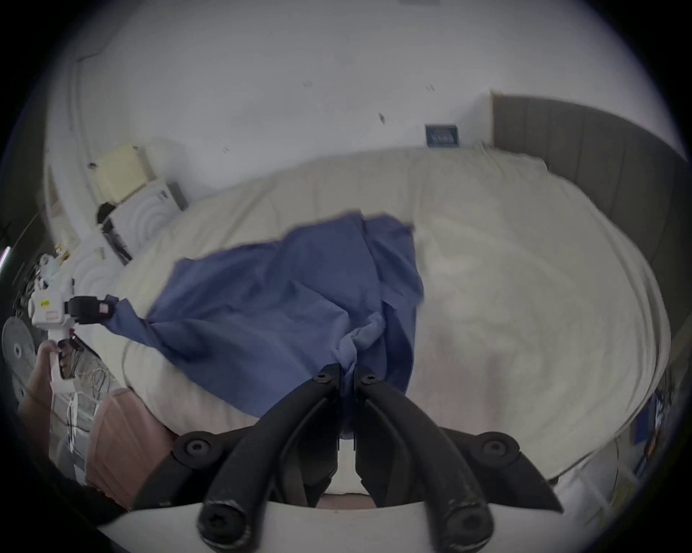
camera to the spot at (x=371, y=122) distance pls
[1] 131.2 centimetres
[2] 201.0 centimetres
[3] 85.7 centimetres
3

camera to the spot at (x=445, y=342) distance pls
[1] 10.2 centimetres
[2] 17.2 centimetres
2

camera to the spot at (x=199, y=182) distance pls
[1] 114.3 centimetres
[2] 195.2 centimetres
1

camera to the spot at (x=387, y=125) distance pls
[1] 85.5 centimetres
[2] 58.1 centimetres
1

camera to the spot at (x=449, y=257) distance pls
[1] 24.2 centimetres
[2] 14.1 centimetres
1

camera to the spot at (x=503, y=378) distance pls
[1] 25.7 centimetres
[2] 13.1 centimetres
2

